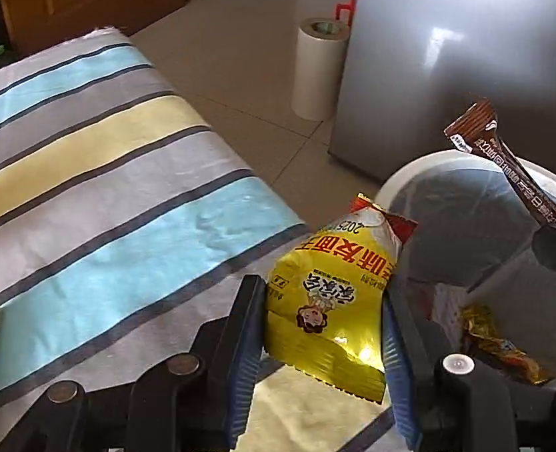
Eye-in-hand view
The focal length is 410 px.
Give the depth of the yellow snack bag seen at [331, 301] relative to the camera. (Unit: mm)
104 mm
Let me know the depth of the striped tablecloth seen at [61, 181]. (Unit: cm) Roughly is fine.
23 cm
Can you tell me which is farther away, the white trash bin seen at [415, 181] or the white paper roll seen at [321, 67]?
the white paper roll
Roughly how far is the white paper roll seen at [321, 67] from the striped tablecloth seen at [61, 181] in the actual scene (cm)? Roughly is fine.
83 cm
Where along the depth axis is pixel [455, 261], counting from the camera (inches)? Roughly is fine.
16 in
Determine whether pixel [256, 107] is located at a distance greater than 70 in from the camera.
no
